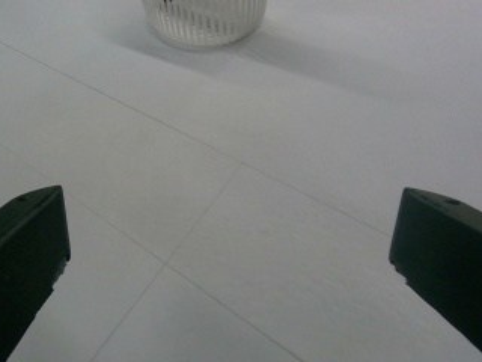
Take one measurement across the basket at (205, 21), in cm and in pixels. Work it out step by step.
True size ≈ 10.8 cm
Edge pixels: (149, 24), (259, 24)
Size in the image = 259 - 149 = 110 px
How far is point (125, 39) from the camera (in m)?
0.34
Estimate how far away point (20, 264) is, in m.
0.07
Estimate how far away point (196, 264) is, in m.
0.21
